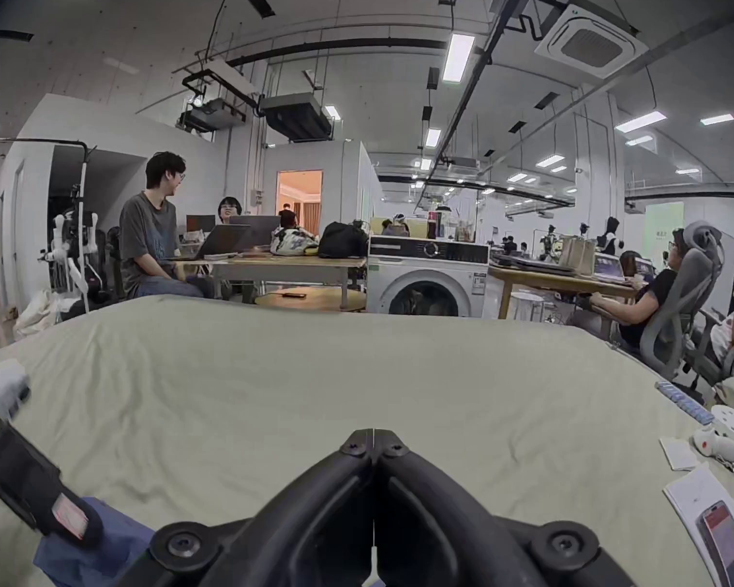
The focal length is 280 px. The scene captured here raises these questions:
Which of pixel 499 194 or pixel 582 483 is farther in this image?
pixel 499 194

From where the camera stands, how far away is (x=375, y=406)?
16.35 inches

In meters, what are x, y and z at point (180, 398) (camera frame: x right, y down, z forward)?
(-0.317, 0.172, 0.374)

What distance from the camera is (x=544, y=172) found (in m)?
6.651

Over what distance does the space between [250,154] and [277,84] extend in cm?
181.8

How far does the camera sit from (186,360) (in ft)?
1.673

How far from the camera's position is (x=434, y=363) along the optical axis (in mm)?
596

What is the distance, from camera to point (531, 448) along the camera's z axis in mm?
300

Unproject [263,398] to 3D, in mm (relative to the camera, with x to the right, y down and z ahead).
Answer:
(-174, 172, 416)

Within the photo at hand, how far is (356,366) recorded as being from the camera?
0.566 m

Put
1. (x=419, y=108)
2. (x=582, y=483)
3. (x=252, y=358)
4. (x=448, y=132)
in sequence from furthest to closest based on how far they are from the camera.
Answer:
(x=419, y=108), (x=448, y=132), (x=252, y=358), (x=582, y=483)

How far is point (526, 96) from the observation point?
209.62 inches

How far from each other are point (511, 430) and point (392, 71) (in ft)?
24.968

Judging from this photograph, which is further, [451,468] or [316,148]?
[316,148]

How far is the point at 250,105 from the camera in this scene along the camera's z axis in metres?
4.511

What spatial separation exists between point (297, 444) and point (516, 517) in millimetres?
281

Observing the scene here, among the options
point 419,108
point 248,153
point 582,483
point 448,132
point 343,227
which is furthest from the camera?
point 419,108

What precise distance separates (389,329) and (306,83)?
25.691 ft

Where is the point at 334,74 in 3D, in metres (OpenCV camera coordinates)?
(-0.835, -5.457, 5.448)

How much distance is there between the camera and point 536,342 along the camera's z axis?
0.745 metres

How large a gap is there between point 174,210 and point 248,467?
1.771 m

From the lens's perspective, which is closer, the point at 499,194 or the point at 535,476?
the point at 535,476

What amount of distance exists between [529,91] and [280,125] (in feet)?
20.104
